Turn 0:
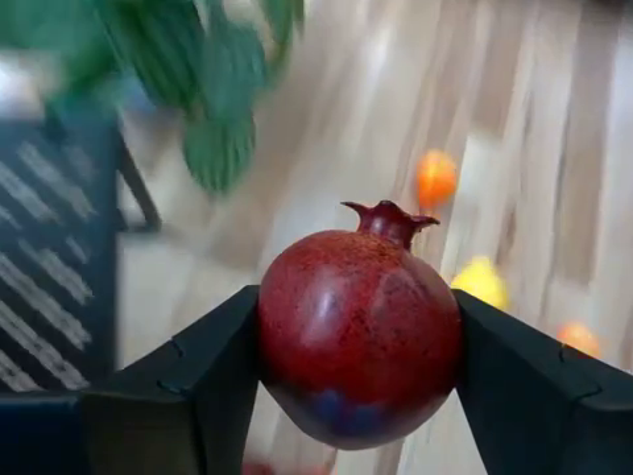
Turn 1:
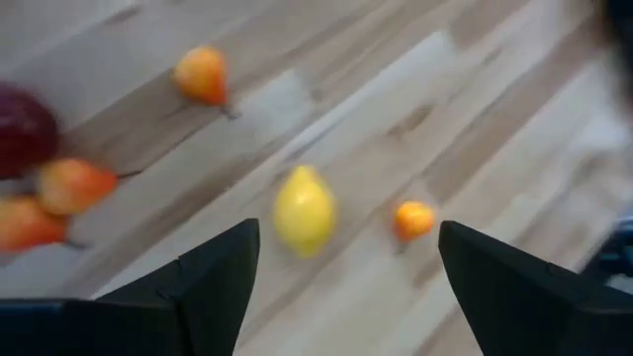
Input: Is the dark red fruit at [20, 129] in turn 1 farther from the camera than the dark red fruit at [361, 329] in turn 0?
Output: Yes.
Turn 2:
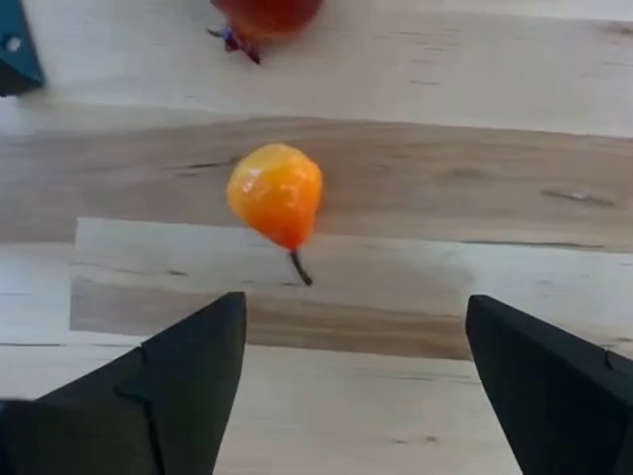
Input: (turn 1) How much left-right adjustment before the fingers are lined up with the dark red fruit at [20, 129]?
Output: Left: 0.159 metres.
